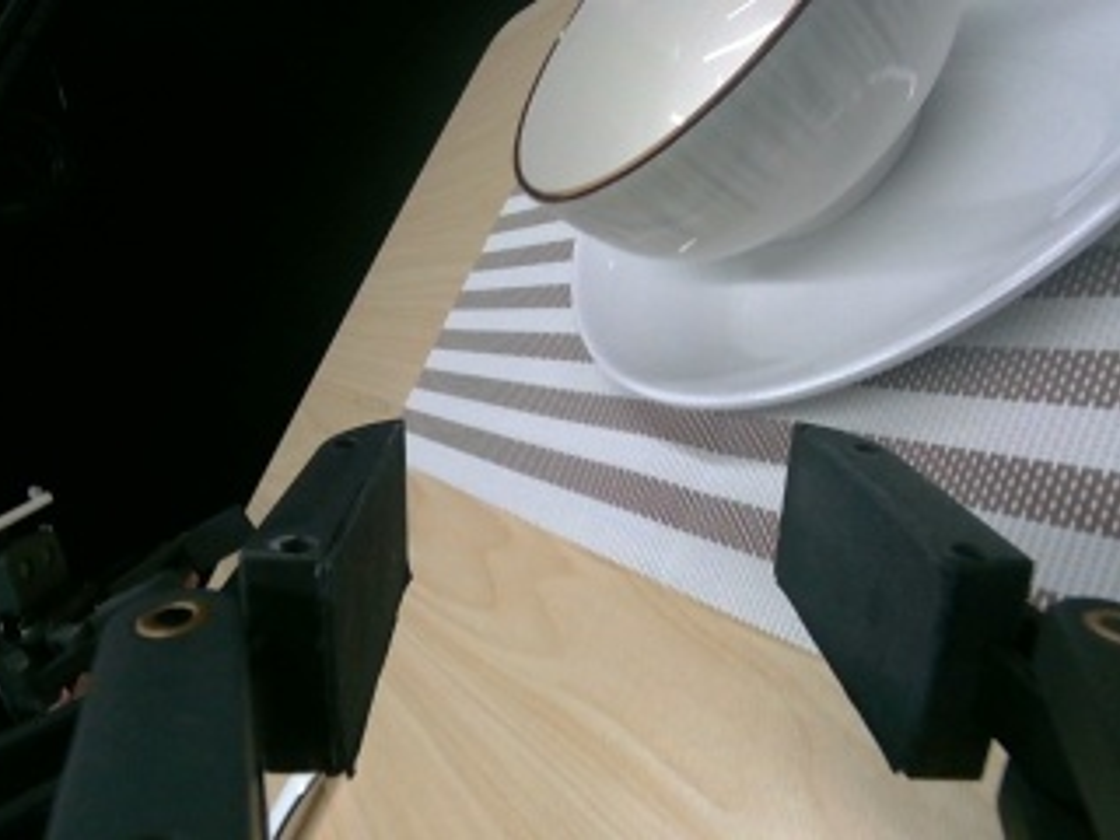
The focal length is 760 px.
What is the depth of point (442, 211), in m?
0.493
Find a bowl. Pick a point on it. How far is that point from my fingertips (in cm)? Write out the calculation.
Where the fingertips would meet: pixel (580, 464), depth ≈ 11.2 cm
Bowl: pixel (719, 113), depth ≈ 14.3 cm
Ahead = object depth - fingertip depth = 14.3 - 11.2 = 3.1 cm
Right of the fingertips ≈ 2.9 cm
Down from the fingertips ≈ -6.4 cm
Distance = sqrt(ahead^2 + right^2 + down^2) = sqrt(3.1^2 + 2.9^2 + (-6.4)^2) = 7.7 cm
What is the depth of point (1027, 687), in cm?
6.5
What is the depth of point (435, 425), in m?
0.351
